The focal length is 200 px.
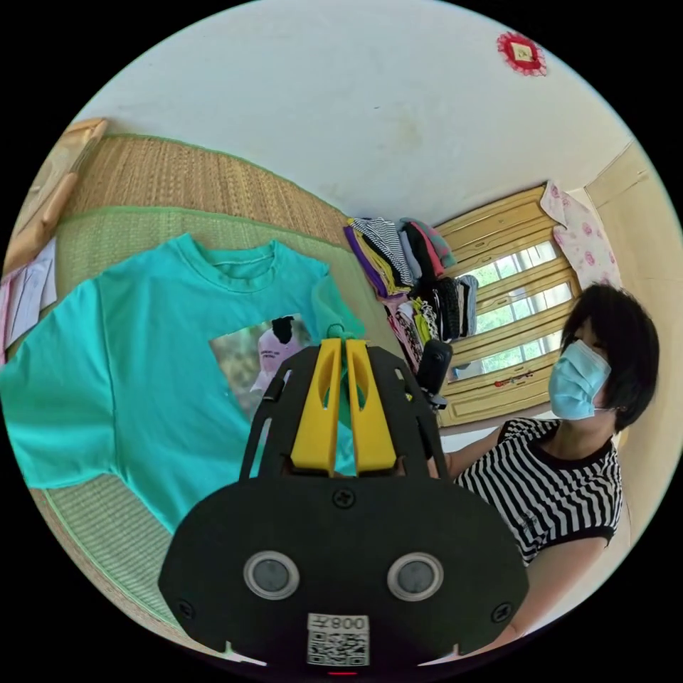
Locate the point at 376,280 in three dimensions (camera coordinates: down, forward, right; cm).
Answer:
(-40.0, 112.5, 19.4)

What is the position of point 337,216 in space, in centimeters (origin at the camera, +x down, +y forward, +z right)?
(-83.0, 109.9, -3.8)

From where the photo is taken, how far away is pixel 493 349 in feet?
6.562

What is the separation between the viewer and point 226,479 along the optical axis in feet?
0.961

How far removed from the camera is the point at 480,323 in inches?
78.82

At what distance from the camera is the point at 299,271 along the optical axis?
65.1 cm

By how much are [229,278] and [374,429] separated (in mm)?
490

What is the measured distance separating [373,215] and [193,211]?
1386 millimetres

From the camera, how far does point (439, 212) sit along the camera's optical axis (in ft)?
5.348

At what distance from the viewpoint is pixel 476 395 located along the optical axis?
2236 mm

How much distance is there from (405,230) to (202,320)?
6.080ft

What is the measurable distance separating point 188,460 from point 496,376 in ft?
9.240

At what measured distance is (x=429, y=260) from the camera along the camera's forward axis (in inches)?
64.44

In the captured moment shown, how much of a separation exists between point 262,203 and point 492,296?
235.2cm

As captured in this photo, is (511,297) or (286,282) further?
(511,297)

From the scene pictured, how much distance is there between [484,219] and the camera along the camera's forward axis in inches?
63.52

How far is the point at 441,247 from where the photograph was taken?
5.137ft

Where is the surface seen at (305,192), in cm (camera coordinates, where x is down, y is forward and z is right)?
(-82.1, 85.2, -20.0)

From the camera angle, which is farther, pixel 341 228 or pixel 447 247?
pixel 447 247

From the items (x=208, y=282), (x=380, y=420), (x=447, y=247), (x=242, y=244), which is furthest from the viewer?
(x=447, y=247)

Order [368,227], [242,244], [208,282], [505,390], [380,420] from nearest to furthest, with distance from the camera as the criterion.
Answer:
[380,420], [208,282], [242,244], [368,227], [505,390]

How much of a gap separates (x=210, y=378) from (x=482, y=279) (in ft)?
8.213

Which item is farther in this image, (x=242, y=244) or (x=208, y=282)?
(x=242, y=244)
